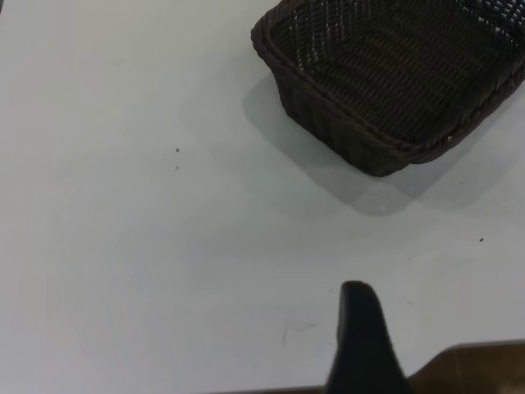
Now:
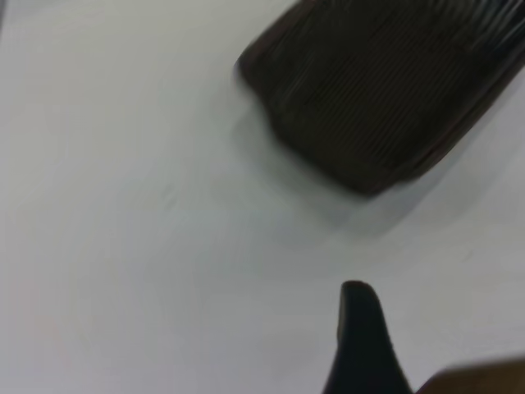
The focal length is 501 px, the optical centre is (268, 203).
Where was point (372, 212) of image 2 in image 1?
[381, 192]
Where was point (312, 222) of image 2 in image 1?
[320, 198]
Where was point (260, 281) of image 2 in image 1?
[263, 254]
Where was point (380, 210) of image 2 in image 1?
[390, 191]
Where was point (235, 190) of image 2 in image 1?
[243, 160]
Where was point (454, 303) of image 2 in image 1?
[458, 289]
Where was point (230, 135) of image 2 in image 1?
[241, 104]
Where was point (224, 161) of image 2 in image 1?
[234, 130]
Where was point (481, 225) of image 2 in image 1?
[492, 213]
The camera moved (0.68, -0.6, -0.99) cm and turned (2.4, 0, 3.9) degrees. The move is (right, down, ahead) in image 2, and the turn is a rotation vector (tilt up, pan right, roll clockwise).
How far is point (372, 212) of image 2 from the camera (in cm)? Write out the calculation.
In image 1: (381, 192)
Lens distortion: small
Corrected for the turn = (381, 192) rotated by (-2.4, 0, -3.9) degrees = (381, 205)
Shift in x = 381 - 372 = 9 px, too small to triangulate
Depth ≈ 49.5 cm
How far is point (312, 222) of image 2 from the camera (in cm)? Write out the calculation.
In image 1: (320, 198)
Lens distortion: small
Corrected for the turn = (320, 198) rotated by (-2.4, 0, -3.9) degrees = (320, 215)
Shift in x = 320 - 312 = 8 px, too small to triangulate
Depth ≈ 49.1 cm
